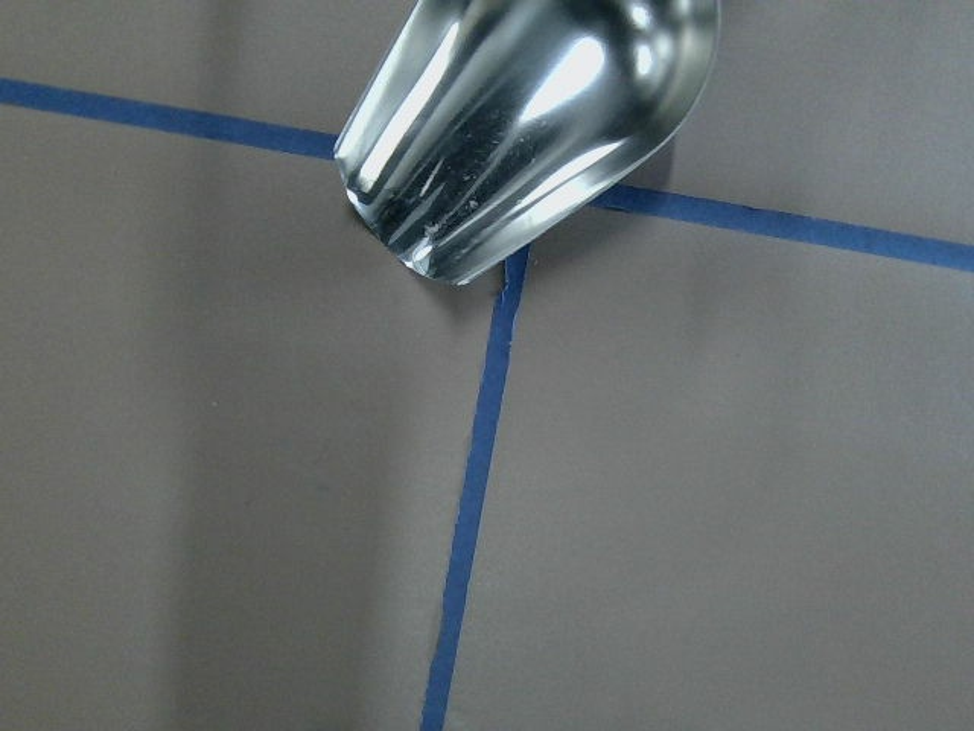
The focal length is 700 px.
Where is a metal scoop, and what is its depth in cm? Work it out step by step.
Pixel: (518, 131)
Edges: (337, 142), (667, 142)
Apparent span = 667 - 337 = 330 px
Actual span ≈ 12.7 cm
Distance = focal length × actual span / apparent span = 700 × 12.7 / 330 = 26.9 cm
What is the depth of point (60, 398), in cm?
29.9
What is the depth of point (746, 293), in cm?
28.8
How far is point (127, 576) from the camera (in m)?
0.308
